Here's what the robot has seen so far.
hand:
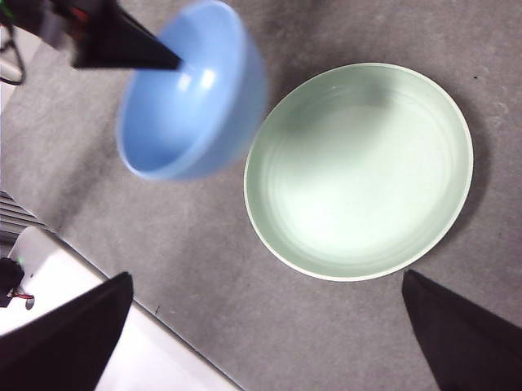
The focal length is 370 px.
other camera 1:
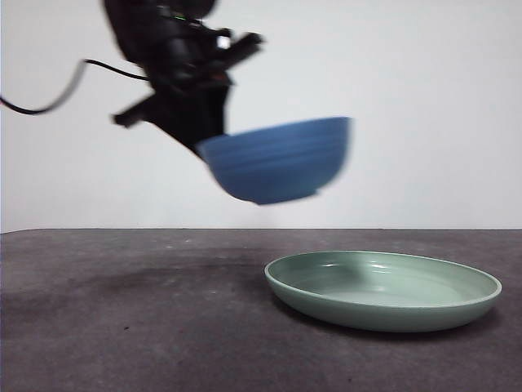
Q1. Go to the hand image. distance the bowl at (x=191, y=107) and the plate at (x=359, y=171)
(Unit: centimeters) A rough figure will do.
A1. Around 17cm, point to point.

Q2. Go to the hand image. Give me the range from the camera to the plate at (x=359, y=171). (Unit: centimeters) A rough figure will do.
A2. I'd estimate 34cm.

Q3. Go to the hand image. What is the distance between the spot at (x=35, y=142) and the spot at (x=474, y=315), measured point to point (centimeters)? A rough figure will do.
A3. Best guess: 69cm.

